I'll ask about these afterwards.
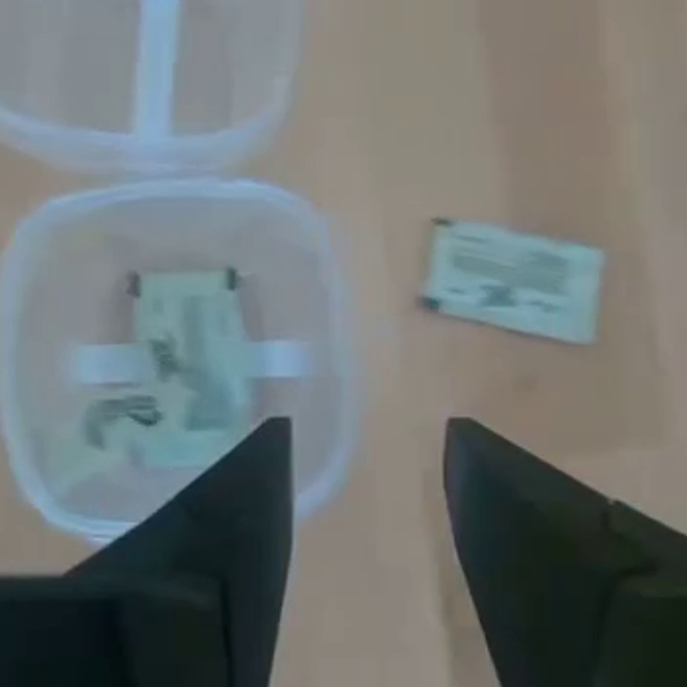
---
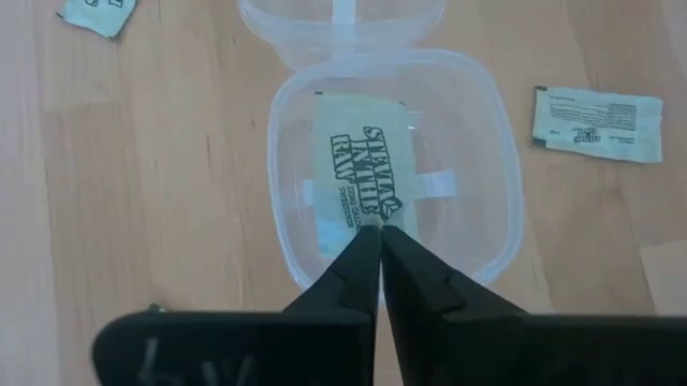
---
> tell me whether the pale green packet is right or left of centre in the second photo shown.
Right
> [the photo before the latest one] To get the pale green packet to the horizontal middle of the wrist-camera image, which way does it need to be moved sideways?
Left
